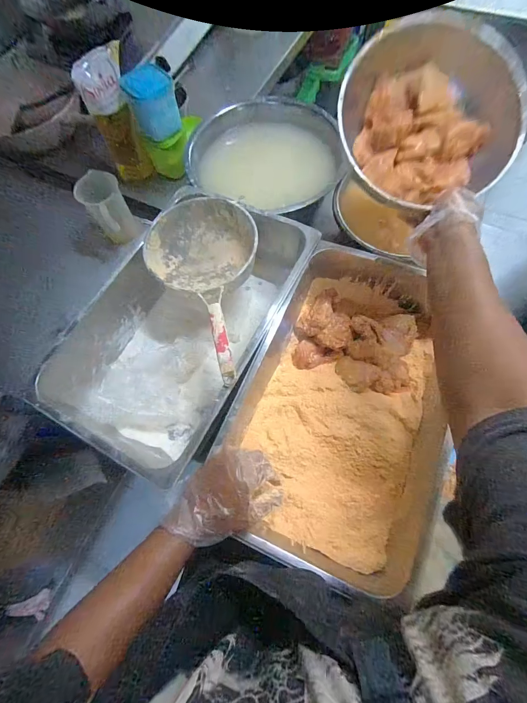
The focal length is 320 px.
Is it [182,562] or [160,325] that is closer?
[182,562]

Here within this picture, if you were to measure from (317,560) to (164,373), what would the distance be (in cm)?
43.6

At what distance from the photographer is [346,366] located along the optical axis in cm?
64.0

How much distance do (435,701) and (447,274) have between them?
0.417 meters

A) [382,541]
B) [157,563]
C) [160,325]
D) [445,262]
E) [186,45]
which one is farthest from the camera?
[186,45]

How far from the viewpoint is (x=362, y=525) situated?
52.9 centimetres

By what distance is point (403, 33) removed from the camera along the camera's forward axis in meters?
0.483

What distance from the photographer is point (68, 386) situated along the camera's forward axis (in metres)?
0.596

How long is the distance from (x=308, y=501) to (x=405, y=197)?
1.768 ft

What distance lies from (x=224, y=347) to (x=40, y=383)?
33.4 cm

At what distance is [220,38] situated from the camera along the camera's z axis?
110.4 centimetres

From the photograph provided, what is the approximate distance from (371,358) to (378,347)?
1.01 inches

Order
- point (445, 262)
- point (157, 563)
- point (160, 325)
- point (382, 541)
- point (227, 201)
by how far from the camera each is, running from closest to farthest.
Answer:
point (157, 563) → point (445, 262) → point (382, 541) → point (227, 201) → point (160, 325)

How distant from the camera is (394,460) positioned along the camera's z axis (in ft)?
1.837

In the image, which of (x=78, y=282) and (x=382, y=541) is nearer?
(x=382, y=541)

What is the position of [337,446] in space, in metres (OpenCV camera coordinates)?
(0.139, 0.179, 0.595)

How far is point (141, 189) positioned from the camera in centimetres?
89.7

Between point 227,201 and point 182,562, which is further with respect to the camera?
point 227,201

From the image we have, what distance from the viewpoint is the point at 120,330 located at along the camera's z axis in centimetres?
68.8

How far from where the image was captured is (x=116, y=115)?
75.6 cm

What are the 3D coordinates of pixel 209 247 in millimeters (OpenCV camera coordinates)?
(-123, -235, 720)

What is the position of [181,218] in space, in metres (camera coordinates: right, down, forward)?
(-0.183, -0.298, 0.713)

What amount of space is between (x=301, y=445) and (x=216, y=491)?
0.702 feet
